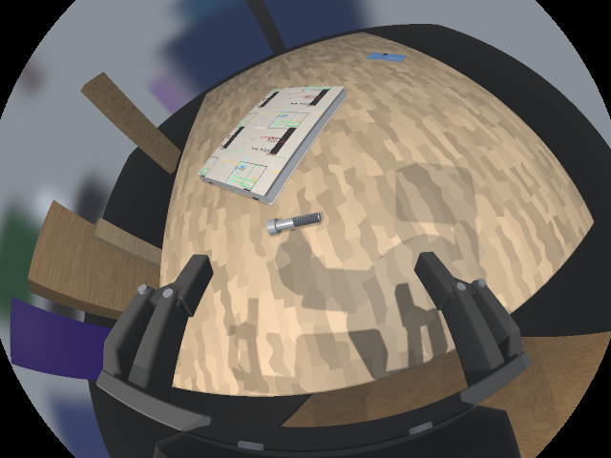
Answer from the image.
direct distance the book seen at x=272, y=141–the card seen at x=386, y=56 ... 37.1 cm
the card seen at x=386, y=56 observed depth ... 31.8 cm
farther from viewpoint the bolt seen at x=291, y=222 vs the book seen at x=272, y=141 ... the book
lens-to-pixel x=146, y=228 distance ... 171.5 cm
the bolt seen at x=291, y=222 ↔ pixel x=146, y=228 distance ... 229.0 cm
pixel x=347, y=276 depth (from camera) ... 16.5 cm
